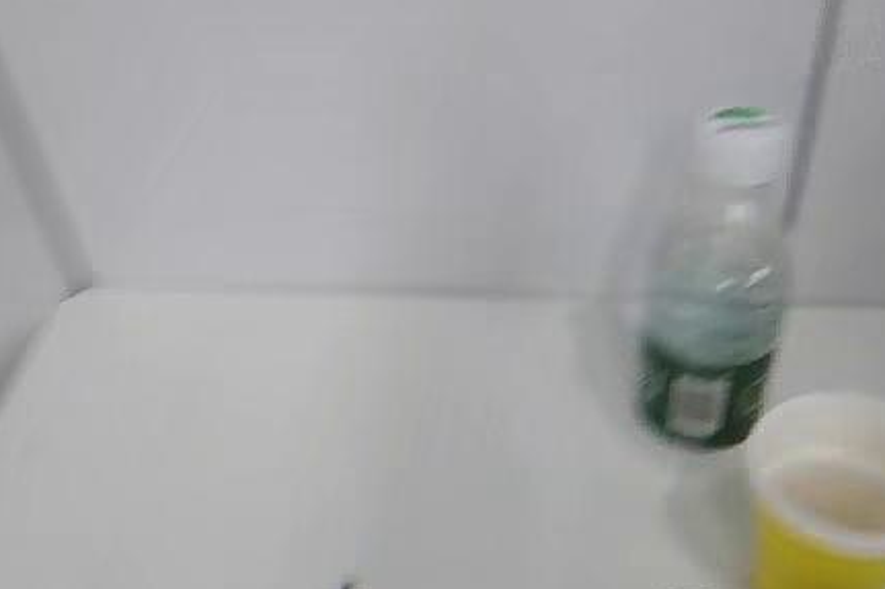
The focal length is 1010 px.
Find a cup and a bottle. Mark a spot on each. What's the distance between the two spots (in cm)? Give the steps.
Cup: pixel (853, 481), depth ≈ 39.8 cm
Bottle: pixel (717, 296), depth ≈ 40.4 cm
Difference in the image plane ≈ 9.0 cm
Depth difference = 40.4 - 39.8 = 0.6 cm
Straight-line distance = √(difference in the image plane² + depth difference²) = √(9.0² + 0.6²) = 9.0 cm
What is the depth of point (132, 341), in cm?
55.0
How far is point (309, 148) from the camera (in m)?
0.514
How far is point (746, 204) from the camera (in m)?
0.386
